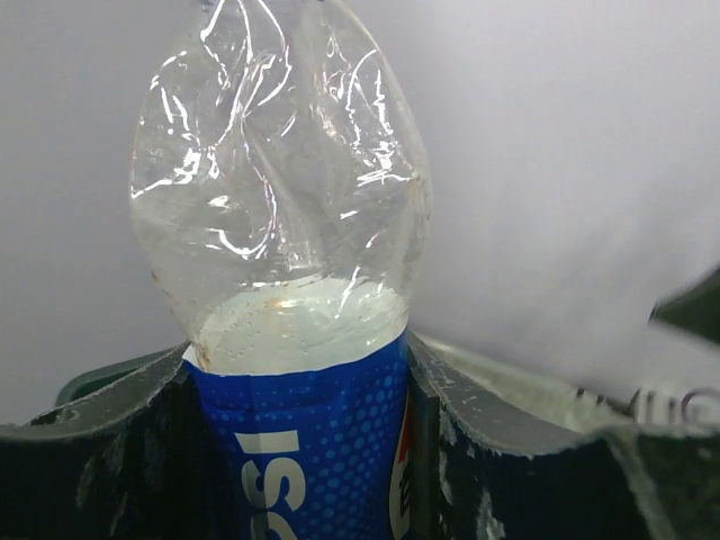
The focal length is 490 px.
From where this photo was taken, how far away is the spot at <68, 57>? A rough figure will do. Say it as you would aloud.
fifty-five centimetres
The spot at <593, 68> is it farther from camera than the spot at <486, 315>? (Y/N)
N
Tell me the distance from the camera to the spot at <73, 368>. A rough figure will do. Say it as you would aloud.
sixty-six centimetres
Please tell me the depth of the spot at <590, 188> as seen from the camera. A rough figure will do. Say it as you would aloud.
sixty-six centimetres
please estimate depth for the spot at <28, 291>
A rough figure will do. Say it as you would aloud.
fifty-eight centimetres
Using depth, how far is the spot at <593, 68> from the spot at <73, 368>? A rough figure will do. Say it as you would aloud.
seventy-eight centimetres
What's the length of the vector from the spot at <486, 315> to the spot at <590, 188>? A rough figure will do. Say it as you would aloud.
twenty-eight centimetres
